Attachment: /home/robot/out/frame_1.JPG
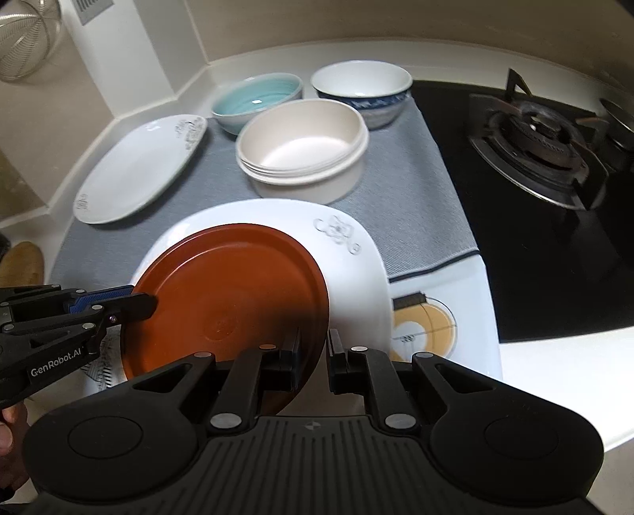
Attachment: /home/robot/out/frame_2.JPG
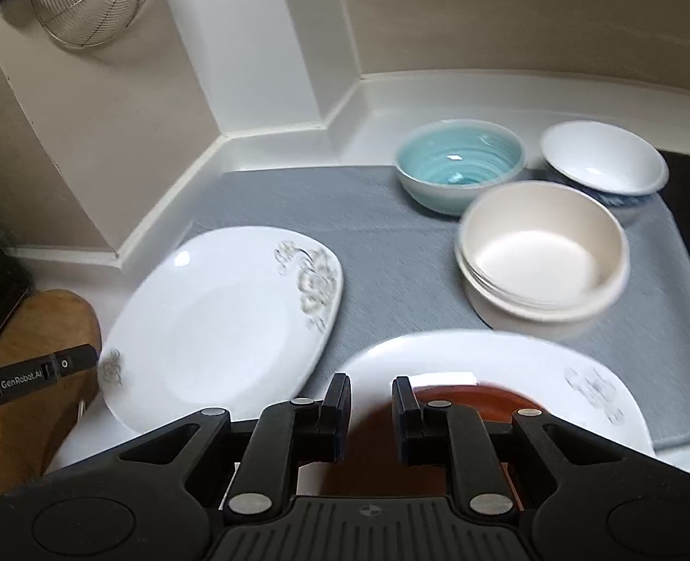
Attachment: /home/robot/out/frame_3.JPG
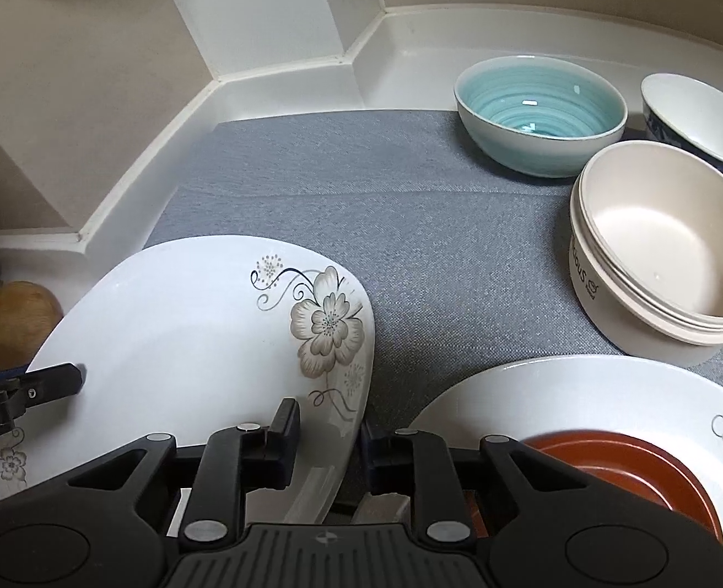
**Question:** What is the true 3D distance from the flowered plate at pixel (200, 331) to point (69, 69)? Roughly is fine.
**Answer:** 24 centimetres

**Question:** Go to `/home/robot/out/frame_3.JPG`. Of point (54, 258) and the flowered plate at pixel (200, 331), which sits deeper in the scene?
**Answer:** point (54, 258)

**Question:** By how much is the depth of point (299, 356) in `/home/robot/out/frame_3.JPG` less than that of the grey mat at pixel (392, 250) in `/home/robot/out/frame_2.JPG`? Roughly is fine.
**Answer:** 19 centimetres

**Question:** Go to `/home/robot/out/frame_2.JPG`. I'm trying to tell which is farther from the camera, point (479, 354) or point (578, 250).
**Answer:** point (578, 250)

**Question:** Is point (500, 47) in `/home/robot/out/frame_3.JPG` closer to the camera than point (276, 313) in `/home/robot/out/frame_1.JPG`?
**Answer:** no

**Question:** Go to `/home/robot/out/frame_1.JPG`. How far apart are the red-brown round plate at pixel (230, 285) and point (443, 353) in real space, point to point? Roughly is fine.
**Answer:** 14 centimetres

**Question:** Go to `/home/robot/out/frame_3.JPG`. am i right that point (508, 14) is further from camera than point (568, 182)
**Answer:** yes

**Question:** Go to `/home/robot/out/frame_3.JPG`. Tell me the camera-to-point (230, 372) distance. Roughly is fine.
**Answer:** 18 centimetres

